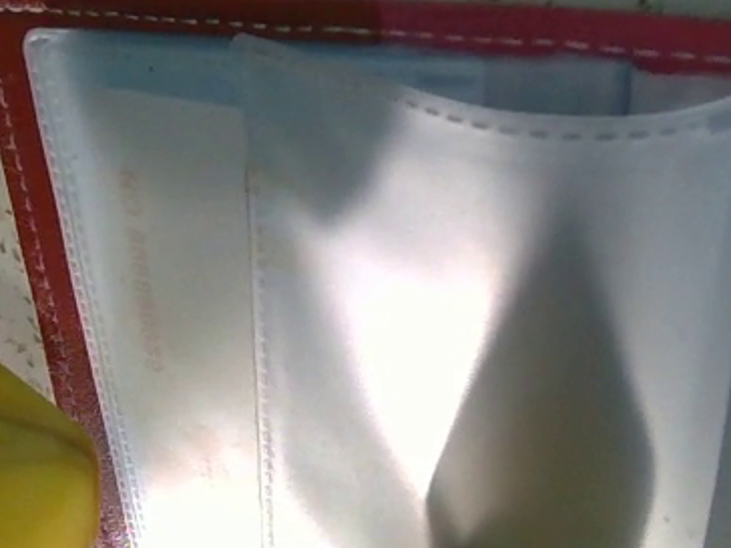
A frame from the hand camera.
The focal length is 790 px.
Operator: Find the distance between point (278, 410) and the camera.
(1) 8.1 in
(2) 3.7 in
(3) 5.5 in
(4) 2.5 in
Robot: (2)
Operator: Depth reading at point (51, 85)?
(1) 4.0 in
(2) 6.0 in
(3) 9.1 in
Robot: (1)
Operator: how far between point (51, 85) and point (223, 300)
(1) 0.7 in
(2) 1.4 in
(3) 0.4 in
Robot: (2)
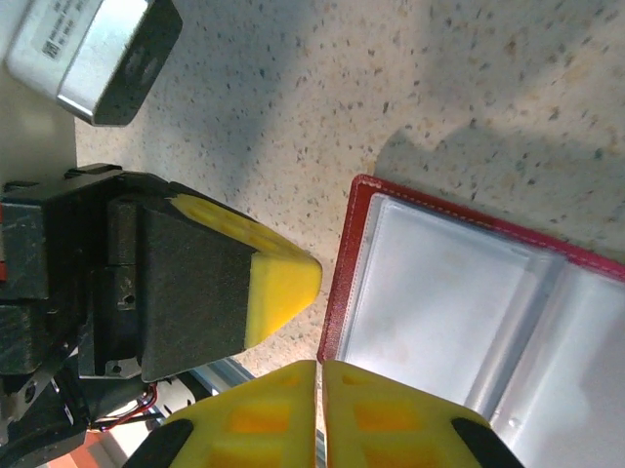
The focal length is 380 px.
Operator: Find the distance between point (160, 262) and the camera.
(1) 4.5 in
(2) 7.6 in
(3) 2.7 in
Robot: (1)
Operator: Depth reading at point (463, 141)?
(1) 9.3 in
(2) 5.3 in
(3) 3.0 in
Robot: (2)
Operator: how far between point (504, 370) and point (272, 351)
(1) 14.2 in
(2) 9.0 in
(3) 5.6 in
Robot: (3)
